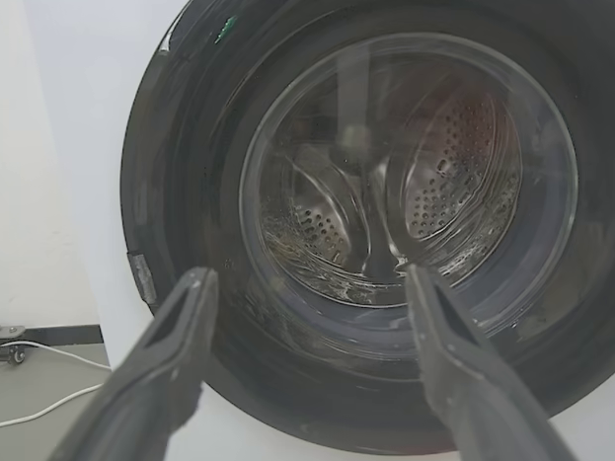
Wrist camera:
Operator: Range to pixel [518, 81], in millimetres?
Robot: 403
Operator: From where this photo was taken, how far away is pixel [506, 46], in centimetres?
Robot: 37.8
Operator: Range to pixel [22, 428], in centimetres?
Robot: 91.7
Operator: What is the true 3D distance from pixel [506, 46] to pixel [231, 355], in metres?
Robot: 0.358
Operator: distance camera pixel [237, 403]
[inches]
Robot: 18.8
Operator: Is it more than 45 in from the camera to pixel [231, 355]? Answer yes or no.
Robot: no
